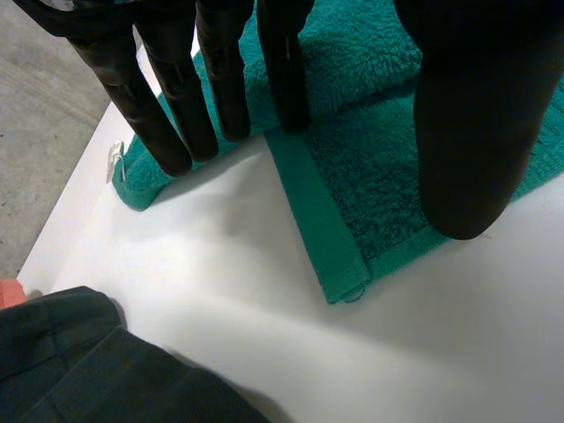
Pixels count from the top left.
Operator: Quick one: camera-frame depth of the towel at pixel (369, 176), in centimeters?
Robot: 12.9 cm.
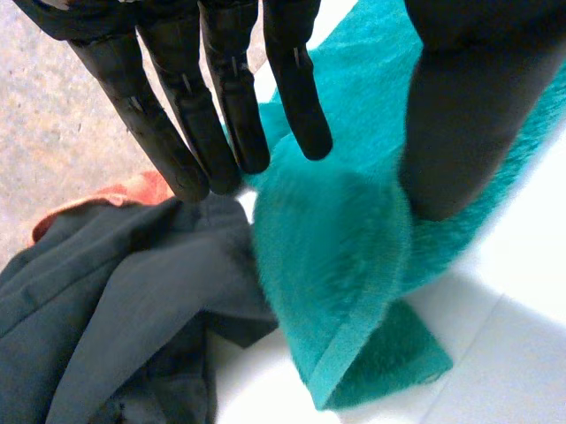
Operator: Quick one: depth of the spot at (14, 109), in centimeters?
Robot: 47.7 cm.
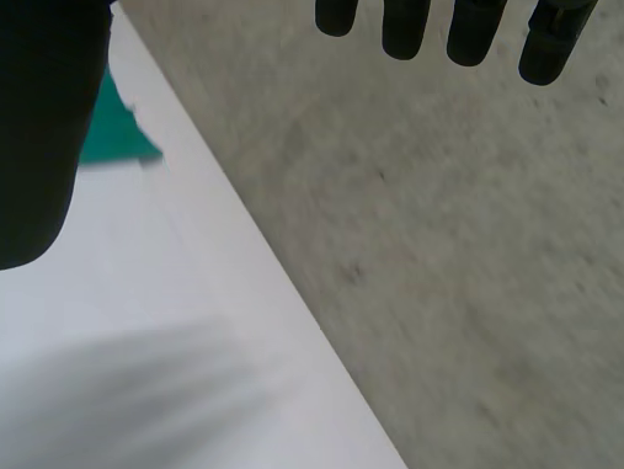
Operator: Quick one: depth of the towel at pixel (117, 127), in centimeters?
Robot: 51.4 cm.
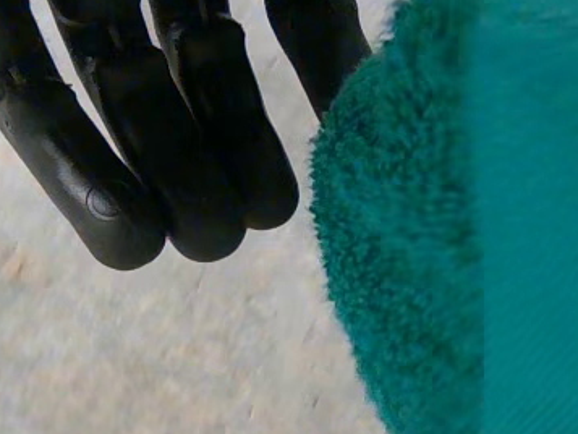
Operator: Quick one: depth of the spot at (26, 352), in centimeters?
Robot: 56.3 cm.
